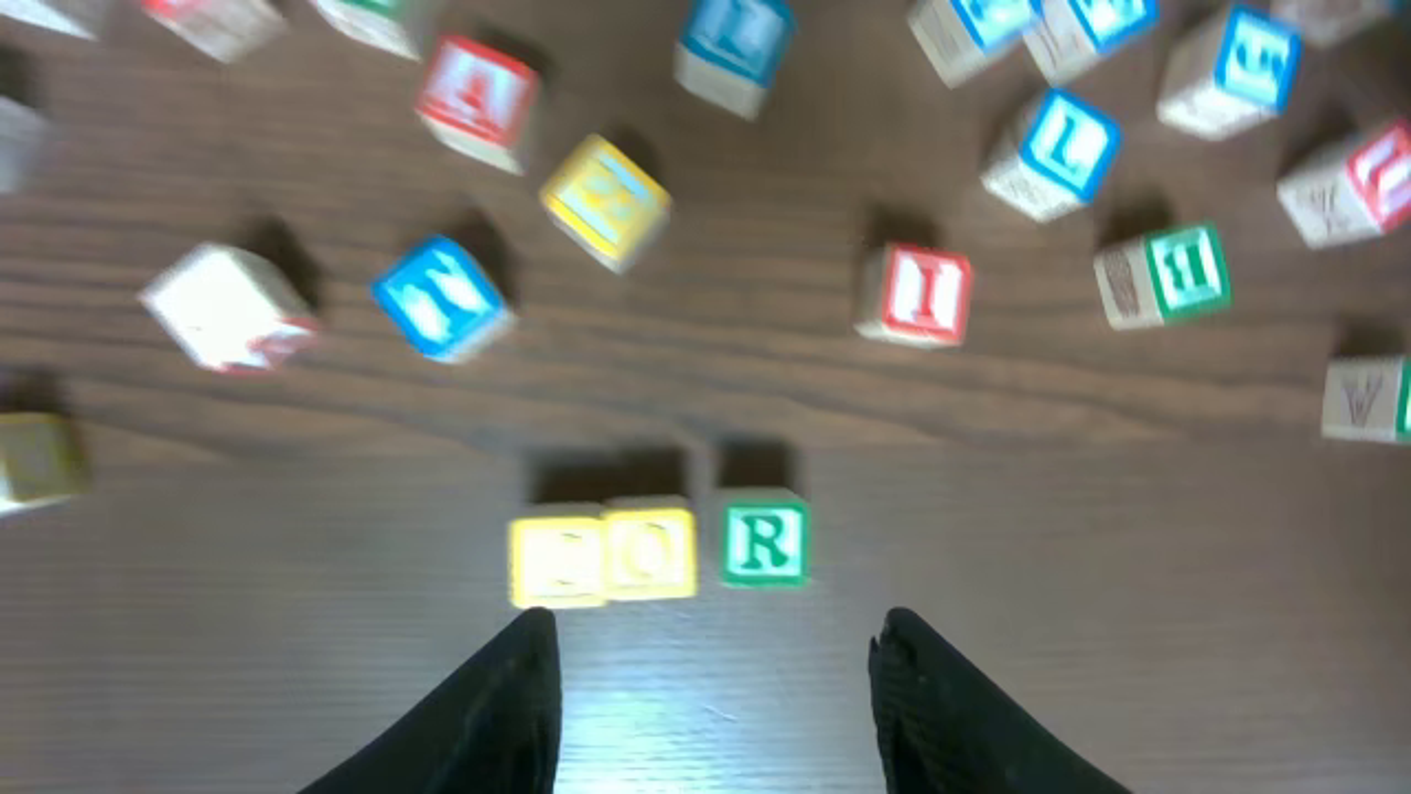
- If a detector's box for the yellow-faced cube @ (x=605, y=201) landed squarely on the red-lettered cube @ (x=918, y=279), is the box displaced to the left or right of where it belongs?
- right
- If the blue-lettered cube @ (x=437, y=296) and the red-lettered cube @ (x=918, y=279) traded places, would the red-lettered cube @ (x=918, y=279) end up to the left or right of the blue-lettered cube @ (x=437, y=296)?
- left
